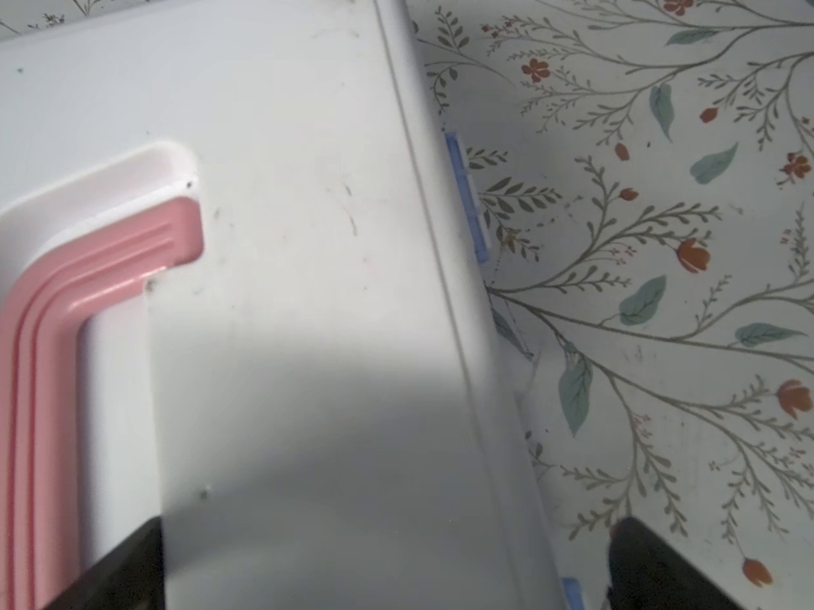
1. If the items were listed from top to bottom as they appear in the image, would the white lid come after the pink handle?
no
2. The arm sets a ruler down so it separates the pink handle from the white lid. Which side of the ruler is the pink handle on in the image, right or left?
left
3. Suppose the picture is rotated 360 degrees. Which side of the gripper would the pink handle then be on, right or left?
left
